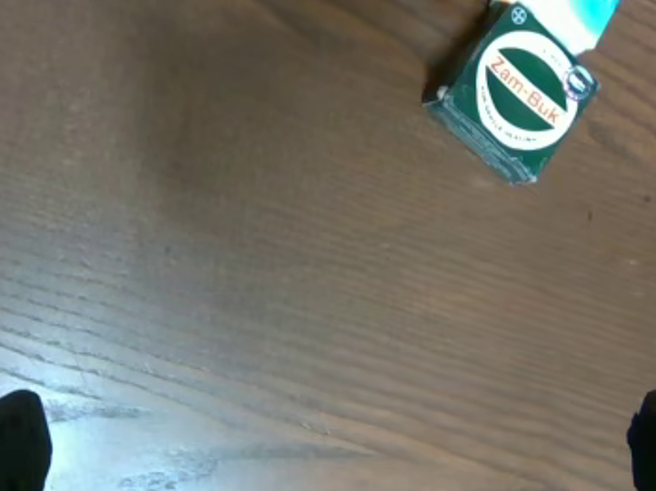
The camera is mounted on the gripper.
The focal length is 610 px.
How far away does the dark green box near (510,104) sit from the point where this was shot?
28.5 cm
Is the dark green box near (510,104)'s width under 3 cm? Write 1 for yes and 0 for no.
0
